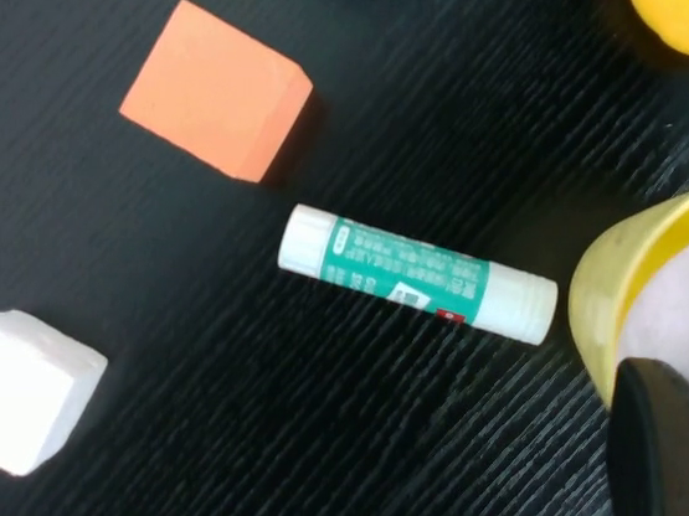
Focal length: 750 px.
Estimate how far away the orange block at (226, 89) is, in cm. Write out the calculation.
Physical size ≈ 3.7 cm
Edge pixels: (190, 153), (255, 39)
Apparent size = √((255 − 190)² + (153 − 39)²) = 131 px
Distance = focal length × physical size / apparent size = 750 × 3.7 / 131 = 21.2 cm
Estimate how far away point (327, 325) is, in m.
0.250
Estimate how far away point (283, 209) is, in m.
0.253
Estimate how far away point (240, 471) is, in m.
0.249
